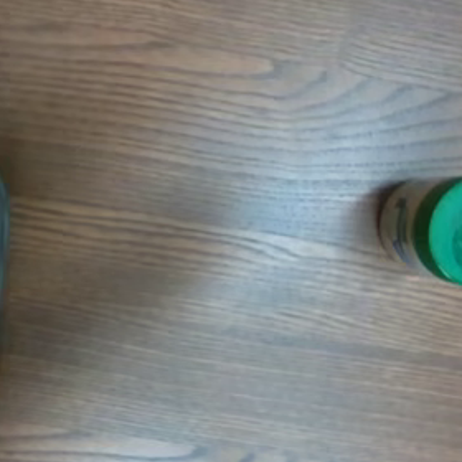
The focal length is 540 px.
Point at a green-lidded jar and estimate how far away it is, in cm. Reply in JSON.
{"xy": [457, 223], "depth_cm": 30.8}
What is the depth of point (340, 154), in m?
0.387
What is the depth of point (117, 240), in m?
0.381
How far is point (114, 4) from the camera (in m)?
0.372
